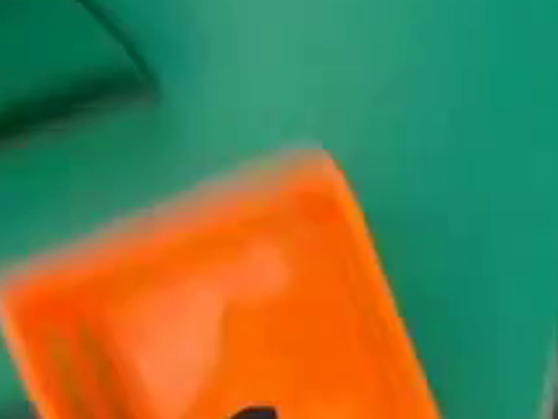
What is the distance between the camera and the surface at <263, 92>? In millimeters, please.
320 mm
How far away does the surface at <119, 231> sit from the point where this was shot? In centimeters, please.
31.9 cm
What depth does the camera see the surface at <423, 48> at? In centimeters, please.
31.8 cm
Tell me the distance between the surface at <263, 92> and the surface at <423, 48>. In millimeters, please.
61 mm
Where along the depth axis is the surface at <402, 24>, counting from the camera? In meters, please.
0.319 m
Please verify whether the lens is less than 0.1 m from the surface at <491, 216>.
No
